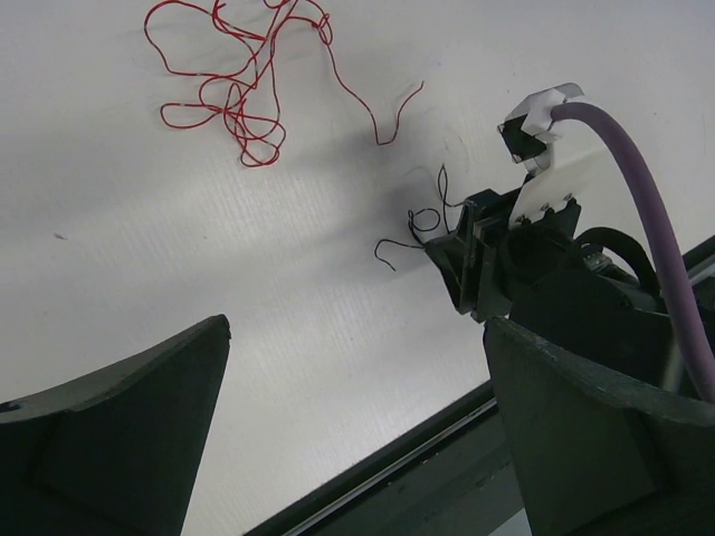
Prompt: does the camera sit more than 950 millimetres from pixel (660, 64)
Response: No

Prompt: Depth estimate for pixel (514, 80), please. Measure in mm. Leave out the unit.
Response: 403

Prompt: Pixel (618, 103) closer than pixel (425, 238)?
Response: No

Prompt: I want to know how far pixel (402, 271) is from the camera. Measure in mm. Leave out the unit.
Response: 384

